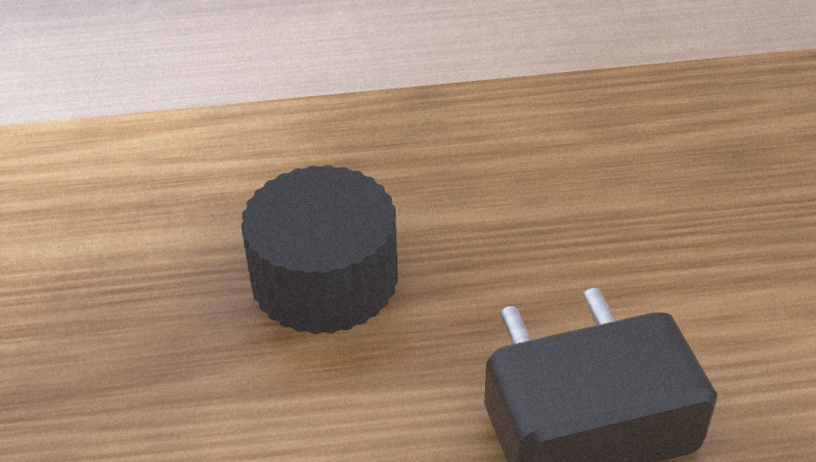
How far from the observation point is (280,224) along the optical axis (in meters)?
0.253

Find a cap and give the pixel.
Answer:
(321,248)

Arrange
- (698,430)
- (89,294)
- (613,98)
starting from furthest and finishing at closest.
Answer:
(613,98) → (89,294) → (698,430)

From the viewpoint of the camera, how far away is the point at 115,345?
0.839 ft

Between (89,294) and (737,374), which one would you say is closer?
(737,374)

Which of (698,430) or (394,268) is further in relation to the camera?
(394,268)

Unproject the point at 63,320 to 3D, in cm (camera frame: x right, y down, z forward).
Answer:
(-7.9, 2.0, 26.1)

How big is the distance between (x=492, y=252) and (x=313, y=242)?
48 mm

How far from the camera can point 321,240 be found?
24.9 cm

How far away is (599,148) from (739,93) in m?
0.047

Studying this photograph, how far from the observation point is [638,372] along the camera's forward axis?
22.1 cm

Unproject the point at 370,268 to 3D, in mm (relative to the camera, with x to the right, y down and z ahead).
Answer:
(-8, 8, 249)

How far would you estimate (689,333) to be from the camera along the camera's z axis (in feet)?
0.836

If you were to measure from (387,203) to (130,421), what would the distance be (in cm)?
7.3

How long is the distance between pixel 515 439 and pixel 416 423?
0.029 meters

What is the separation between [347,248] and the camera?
0.247 metres

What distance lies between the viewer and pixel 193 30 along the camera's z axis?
36.5 centimetres

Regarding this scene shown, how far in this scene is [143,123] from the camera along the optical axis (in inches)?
12.24
